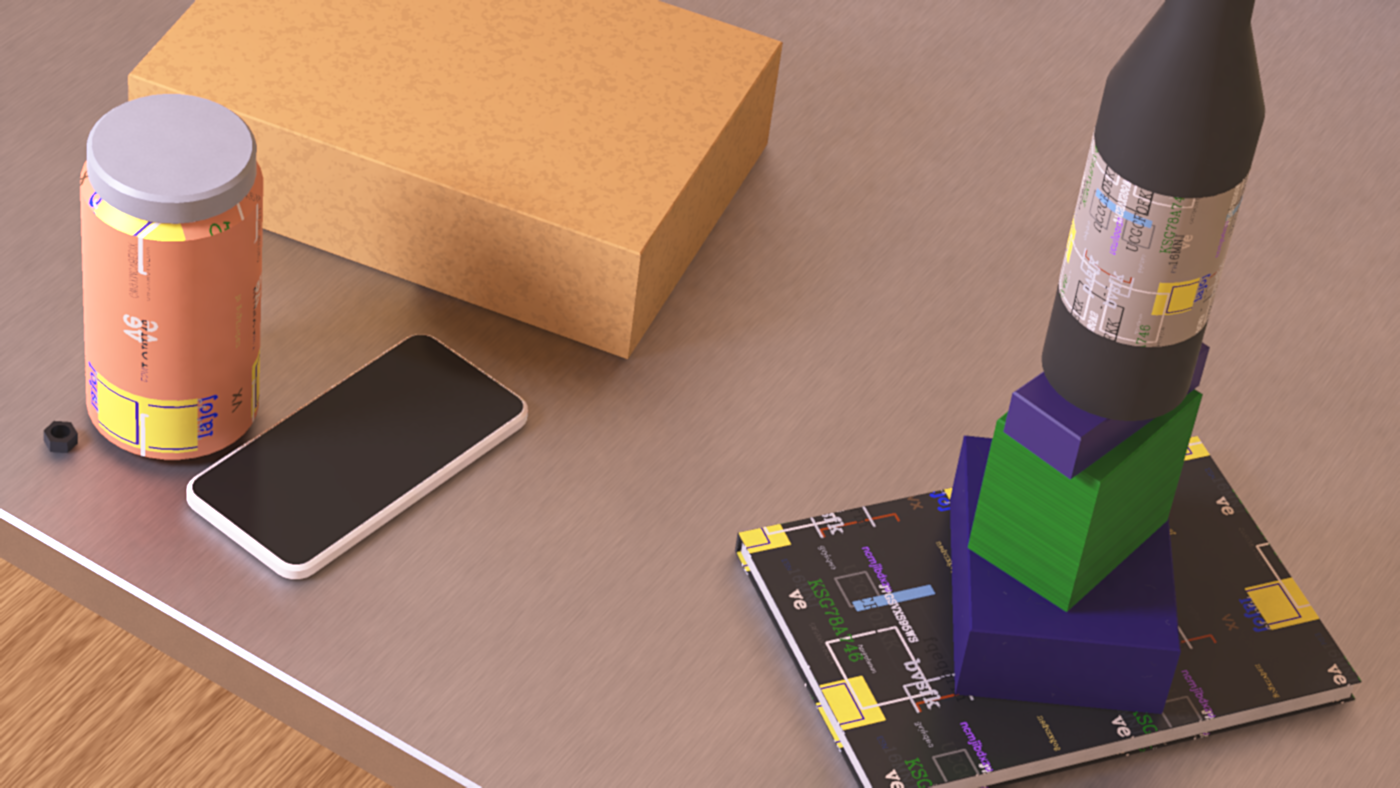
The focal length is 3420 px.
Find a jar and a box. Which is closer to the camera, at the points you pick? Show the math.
Jar: pixel (172, 276), depth ≈ 140.0 cm
Box: pixel (490, 140), depth ≈ 155.8 cm
Depths: 140.0 < 155.8
Closer to the camera: jar
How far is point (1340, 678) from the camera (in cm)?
144.3
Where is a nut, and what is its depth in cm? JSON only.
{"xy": [60, 431], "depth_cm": 148.3}
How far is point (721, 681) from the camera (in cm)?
142.2
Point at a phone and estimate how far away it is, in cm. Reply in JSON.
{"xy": [356, 455], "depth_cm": 148.3}
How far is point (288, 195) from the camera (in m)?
1.575
